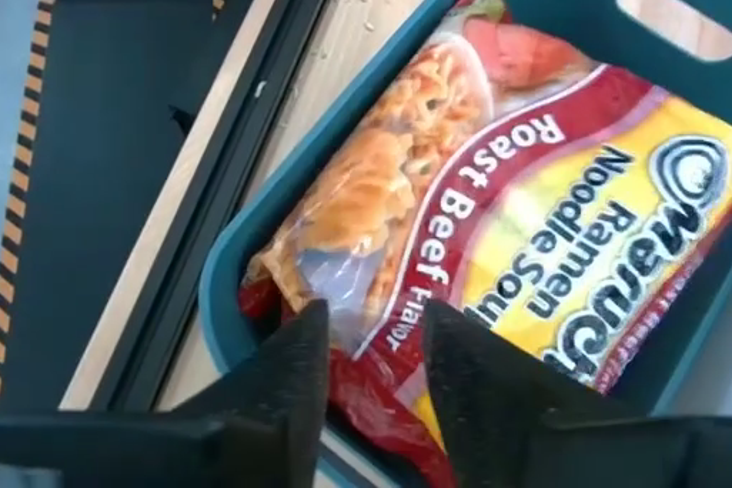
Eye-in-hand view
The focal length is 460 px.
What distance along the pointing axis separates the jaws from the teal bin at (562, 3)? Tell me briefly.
That'd be 105 mm.
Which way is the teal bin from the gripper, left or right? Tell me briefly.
Right, that's it.
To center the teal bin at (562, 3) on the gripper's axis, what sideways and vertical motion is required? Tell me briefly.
The gripper should go 81 mm right and 80 mm up.
